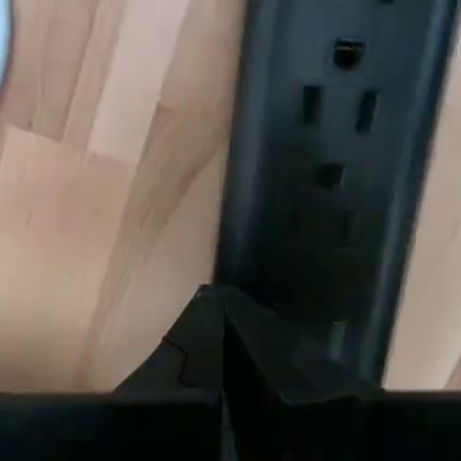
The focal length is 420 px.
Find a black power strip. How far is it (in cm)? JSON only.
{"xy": [346, 60], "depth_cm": 11.2}
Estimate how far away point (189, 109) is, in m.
0.13
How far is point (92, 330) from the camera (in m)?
0.15
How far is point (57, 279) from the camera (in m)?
0.14
